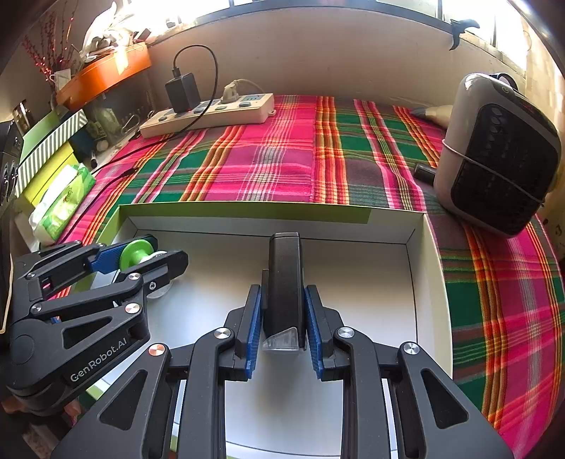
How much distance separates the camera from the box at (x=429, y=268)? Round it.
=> 10 centimetres
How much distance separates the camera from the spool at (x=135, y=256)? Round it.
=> 13 centimetres
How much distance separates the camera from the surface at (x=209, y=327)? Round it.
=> 12 centimetres
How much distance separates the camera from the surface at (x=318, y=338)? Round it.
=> 7 centimetres
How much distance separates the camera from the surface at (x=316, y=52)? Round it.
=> 30 centimetres
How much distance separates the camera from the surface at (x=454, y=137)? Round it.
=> 11 centimetres
